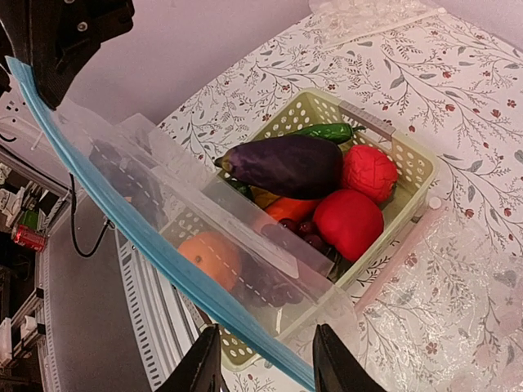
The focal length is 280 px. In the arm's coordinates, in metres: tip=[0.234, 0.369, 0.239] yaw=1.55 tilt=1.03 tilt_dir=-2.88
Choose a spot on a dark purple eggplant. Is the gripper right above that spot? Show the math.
Dark purple eggplant: pixel (295, 167)
Where the gripper would land: (353, 333)
Error right in the picture: about -0.022 m
Error up in the picture: about 0.167 m
Picture right, in the arm's axes = (cos(yaw), sin(yaw)) = (cos(1.55), sin(1.55)) = (0.021, 1.000)
Picture up, in the arm's axes = (-sin(yaw), cos(yaw)) = (-1.000, 0.021)
Move = error right * picture right + error up * picture up = -0.022 * (0.021, 1.000) + 0.167 * (-1.000, 0.021) = (-0.167, -0.018) m
Goal = tip + move = (0.234, 0.369) + (-0.167, -0.018) = (0.067, 0.351) m
Length of the move = sqrt((-0.167)^2 + (-0.018)^2) = 0.168 m
Lined up (within 0.02 m)? 0.168 >= 0.02, so no
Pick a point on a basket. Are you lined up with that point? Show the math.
Basket: pixel (313, 106)
Where the gripper would land: (353, 333)
Error right in the picture: about 0.001 m
Error up in the picture: about 0.288 m
Picture right, in the arm's axes = (cos(yaw), sin(yaw)) = (cos(1.55), sin(1.55)) = (0.021, 1.000)
Picture up, in the arm's axes = (-sin(yaw), cos(yaw)) = (-1.000, 0.021)
Move = error right * picture right + error up * picture up = 0.001 * (0.021, 1.000) + 0.288 * (-1.000, 0.021) = (-0.288, 0.007) m
Goal = tip + move = (0.234, 0.369) + (-0.288, 0.007) = (-0.054, 0.376) m
Length of the move = sqrt((-0.288)^2 + 0.007^2) = 0.288 m
Lined up (within 0.02 m)? 0.288 >= 0.02, so no
